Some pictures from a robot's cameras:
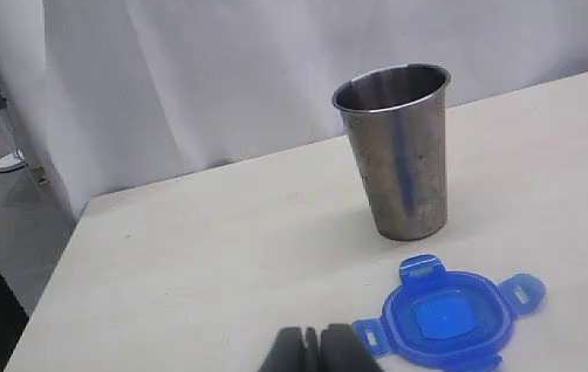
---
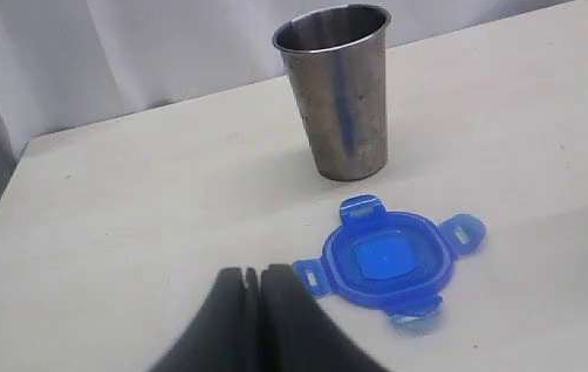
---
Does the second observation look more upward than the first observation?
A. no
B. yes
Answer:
A
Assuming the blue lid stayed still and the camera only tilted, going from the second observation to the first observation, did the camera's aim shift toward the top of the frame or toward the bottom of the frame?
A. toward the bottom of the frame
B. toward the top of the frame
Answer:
B
